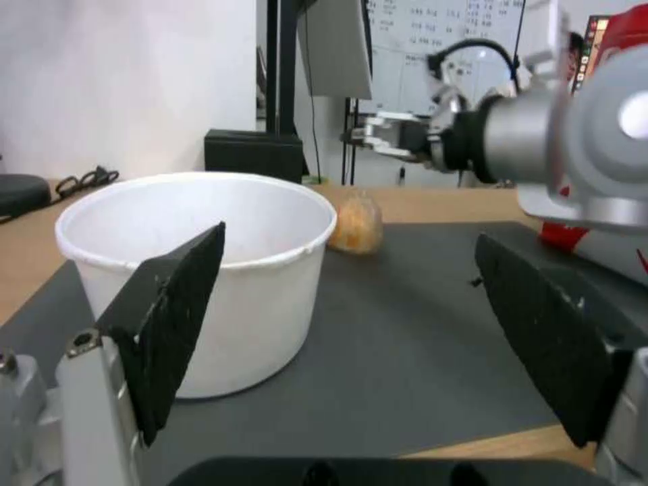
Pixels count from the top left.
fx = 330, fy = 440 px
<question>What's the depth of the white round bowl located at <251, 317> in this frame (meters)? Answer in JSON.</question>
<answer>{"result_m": 0.25}</answer>
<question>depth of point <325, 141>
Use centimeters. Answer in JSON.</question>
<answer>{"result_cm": 306}</answer>
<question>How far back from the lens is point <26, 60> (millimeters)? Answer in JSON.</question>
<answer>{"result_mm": 664}</answer>
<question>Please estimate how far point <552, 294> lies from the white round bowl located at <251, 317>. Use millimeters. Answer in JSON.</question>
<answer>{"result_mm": 204}</answer>
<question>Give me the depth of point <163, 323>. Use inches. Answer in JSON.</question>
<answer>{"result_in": 3}</answer>
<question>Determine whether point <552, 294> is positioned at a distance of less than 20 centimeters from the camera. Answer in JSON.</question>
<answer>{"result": true}</answer>
